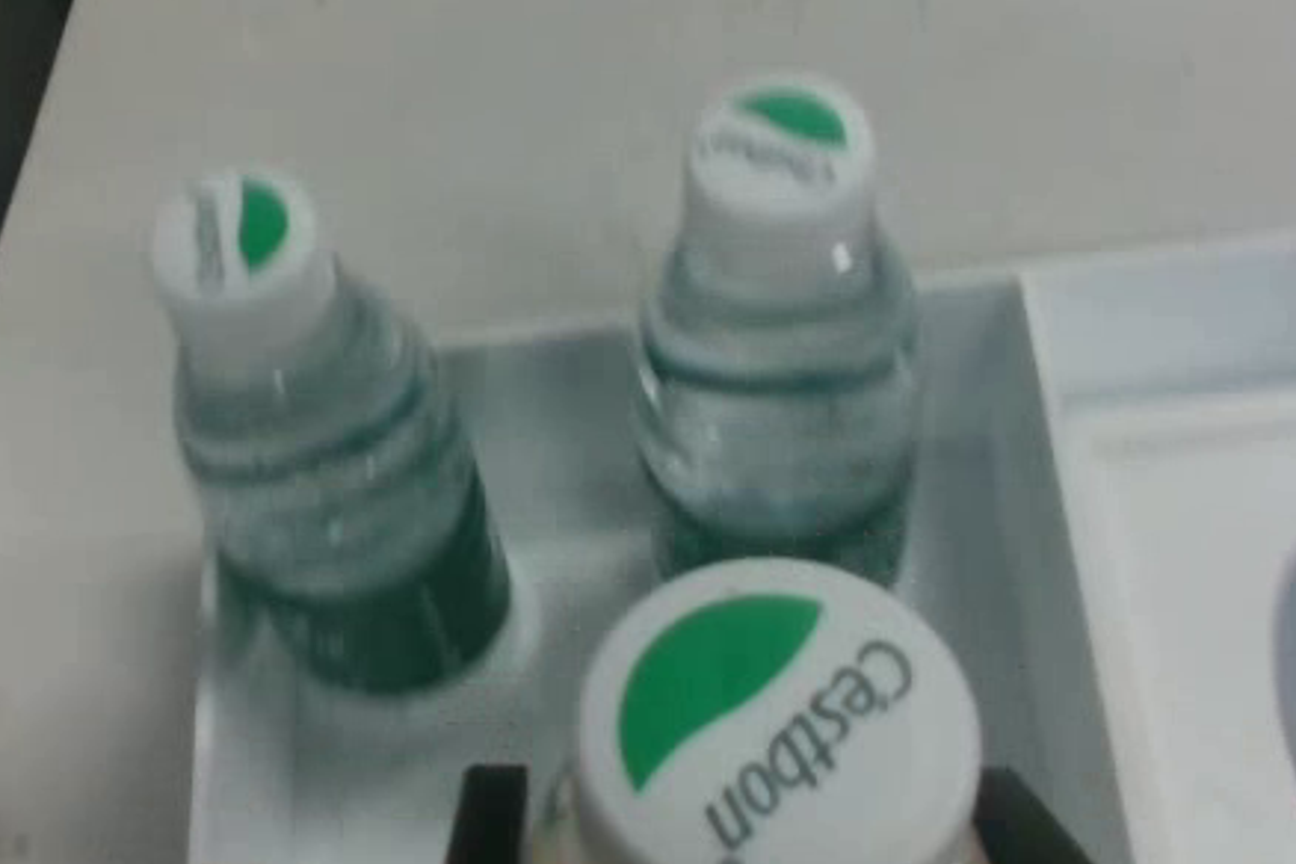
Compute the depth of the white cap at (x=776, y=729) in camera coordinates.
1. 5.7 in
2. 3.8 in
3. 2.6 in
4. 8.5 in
1
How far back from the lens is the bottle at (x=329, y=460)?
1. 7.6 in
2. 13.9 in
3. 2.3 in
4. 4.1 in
2
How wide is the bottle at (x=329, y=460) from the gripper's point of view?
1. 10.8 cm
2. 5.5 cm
2
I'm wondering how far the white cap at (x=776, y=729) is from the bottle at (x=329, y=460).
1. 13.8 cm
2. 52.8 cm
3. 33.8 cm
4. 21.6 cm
4
